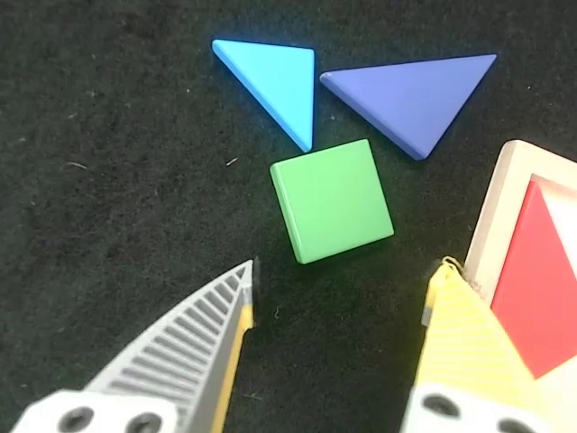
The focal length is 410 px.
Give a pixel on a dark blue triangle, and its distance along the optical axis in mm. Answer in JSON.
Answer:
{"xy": [410, 95], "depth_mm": 144}

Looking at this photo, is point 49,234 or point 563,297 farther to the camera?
point 563,297

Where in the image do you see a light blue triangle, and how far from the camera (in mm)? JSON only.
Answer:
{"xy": [275, 80], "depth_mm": 136}

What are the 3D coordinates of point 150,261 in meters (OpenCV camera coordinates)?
(-0.043, 0.017, 0.138)

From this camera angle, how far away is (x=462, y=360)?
0.089 metres

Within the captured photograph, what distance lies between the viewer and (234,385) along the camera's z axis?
0.142 meters

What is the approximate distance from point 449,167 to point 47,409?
0.470 feet

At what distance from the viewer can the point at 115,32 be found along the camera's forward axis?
0.445ft

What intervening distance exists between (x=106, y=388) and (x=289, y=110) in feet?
0.315

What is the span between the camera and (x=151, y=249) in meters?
0.138

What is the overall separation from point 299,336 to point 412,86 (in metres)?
0.097

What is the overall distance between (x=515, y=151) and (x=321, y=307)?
9.2cm

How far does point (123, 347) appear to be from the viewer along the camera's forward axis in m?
0.138

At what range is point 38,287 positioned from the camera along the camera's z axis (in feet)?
0.434

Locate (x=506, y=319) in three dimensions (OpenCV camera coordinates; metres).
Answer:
(0.082, 0.039, 0.149)

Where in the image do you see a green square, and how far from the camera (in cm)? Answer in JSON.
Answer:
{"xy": [333, 201], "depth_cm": 13.9}

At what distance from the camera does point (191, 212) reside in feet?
0.458

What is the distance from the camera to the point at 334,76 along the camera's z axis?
14.0 centimetres

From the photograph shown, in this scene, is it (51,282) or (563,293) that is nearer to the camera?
(51,282)
